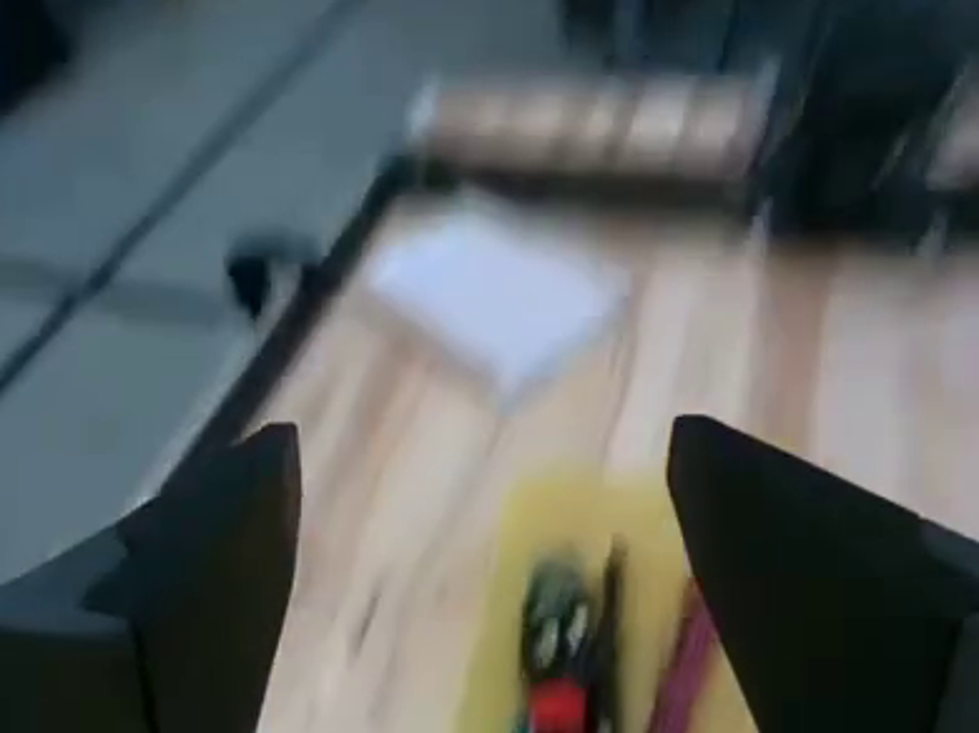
(1) side-to-side offset of the tray at x=543, y=518 from fingertips
Answer in cm.
Solution: right 6.7
(2) How much does the wrist need to advance for the fingertips to be even with the tray at x=543, y=518? Answer in cm.
Solution: 31.2
(3) In the eye-in-hand camera, how far vertically is the tray at x=543, y=518 from the gripper's approach line? Answer in cm.
Solution: down 22.1
